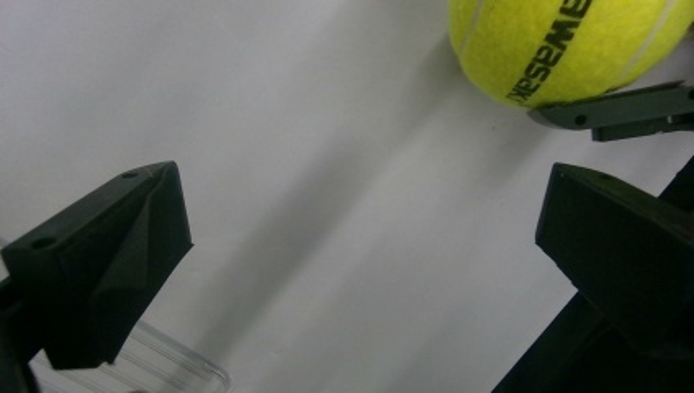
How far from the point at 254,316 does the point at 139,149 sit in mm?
89

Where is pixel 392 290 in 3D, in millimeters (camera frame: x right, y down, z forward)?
(22, 46, 176)

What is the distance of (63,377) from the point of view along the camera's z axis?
0.516ft

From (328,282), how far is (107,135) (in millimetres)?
114

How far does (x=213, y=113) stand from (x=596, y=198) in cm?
13.6

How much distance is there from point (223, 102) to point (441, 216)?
0.368 feet

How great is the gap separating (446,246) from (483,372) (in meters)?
0.078

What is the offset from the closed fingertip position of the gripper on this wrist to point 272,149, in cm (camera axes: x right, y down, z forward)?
(-3.7, -1.6, 4.8)

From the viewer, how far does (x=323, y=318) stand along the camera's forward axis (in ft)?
0.567

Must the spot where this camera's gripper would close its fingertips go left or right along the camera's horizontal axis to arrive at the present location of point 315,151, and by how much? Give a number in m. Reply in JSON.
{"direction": "left", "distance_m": 0.019}

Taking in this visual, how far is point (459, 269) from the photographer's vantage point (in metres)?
0.180

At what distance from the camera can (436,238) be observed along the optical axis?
0.574ft

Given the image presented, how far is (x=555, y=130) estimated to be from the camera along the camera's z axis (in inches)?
6.88

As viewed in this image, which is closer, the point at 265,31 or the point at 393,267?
the point at 265,31

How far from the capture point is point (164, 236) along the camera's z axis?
0.076 metres

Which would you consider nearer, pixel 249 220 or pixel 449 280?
pixel 249 220

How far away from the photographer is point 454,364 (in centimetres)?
18.9

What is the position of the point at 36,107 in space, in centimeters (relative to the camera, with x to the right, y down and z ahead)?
(-12.1, -3.5, 13.8)

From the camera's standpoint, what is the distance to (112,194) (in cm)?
6.6

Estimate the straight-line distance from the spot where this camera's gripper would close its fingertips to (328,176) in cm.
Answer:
5.5

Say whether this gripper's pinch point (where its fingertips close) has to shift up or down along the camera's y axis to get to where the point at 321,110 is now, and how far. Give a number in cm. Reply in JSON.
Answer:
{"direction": "up", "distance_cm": 3.3}

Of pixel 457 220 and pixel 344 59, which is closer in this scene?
pixel 344 59

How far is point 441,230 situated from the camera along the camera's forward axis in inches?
6.87

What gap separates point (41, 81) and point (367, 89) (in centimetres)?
12.9

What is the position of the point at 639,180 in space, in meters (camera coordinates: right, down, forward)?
(0.155, -0.008, 0.187)
